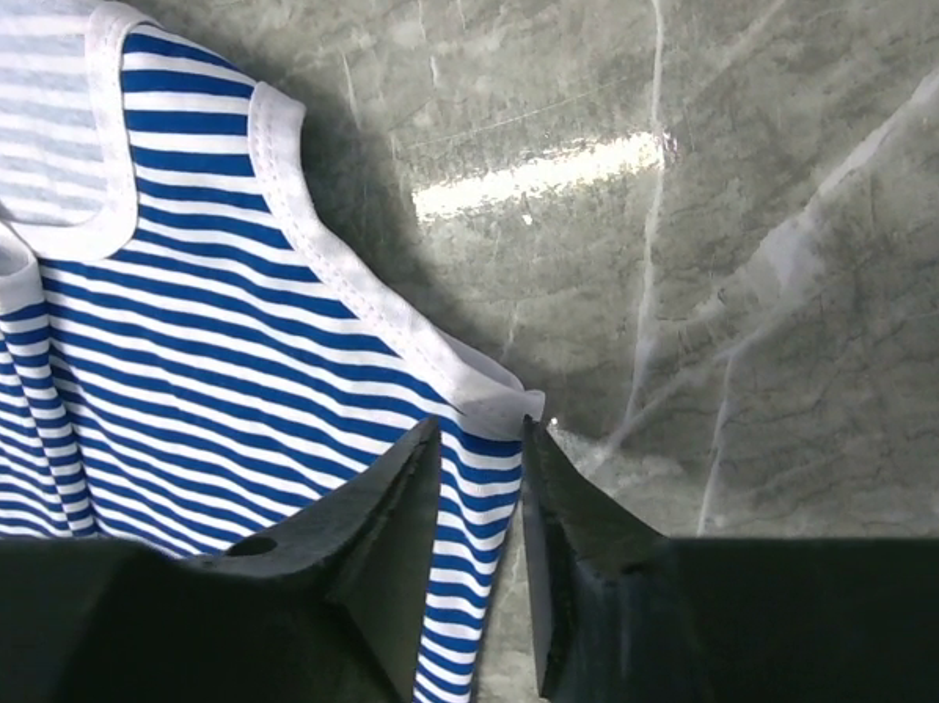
Q1. If the gripper moved sideways into the neckline at pixel <99, 236>, which side of the gripper, right or left, would lead into the contact, as the camera sees it?
a: left
b: right
A1. a: left

Q2. If this photo were cut into a left photo and a right photo, which one, left or right, would the striped cloth at pixel <200, 367> mostly be missing from?
a: right
b: left
A2. a: right

